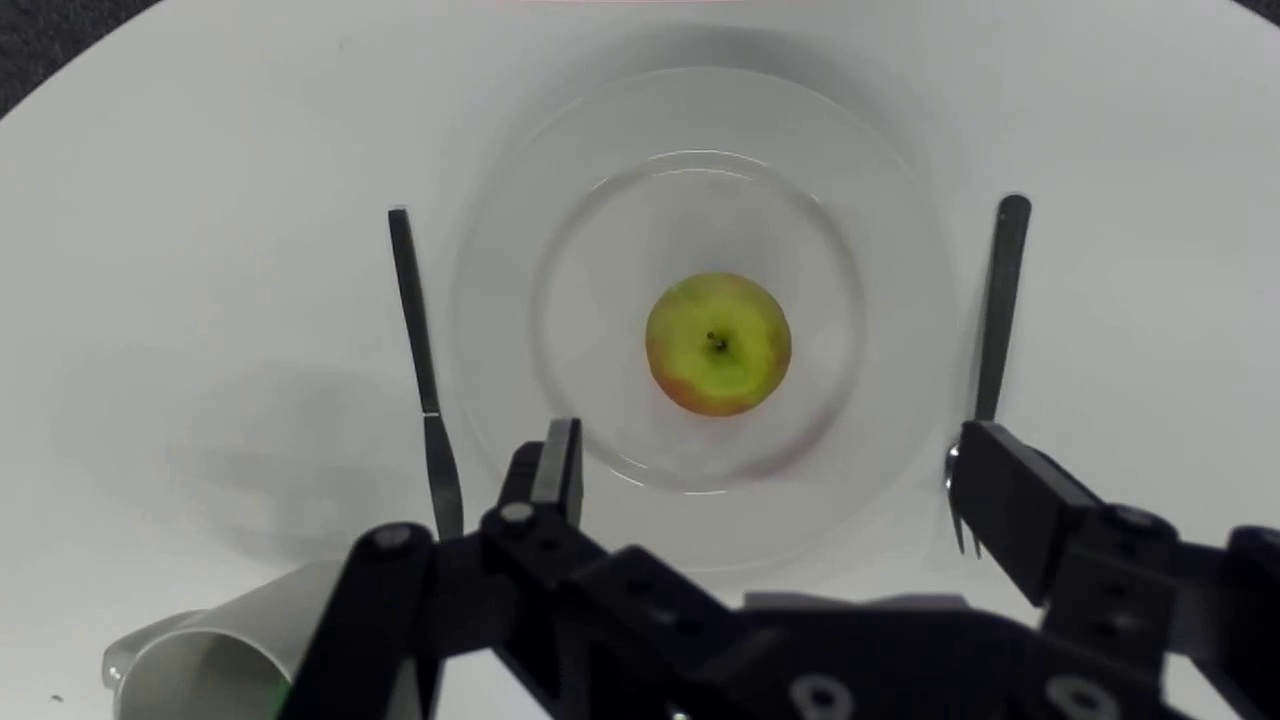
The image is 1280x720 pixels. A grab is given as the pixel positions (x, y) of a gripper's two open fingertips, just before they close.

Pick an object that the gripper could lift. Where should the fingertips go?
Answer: [[649, 404], [785, 280]]

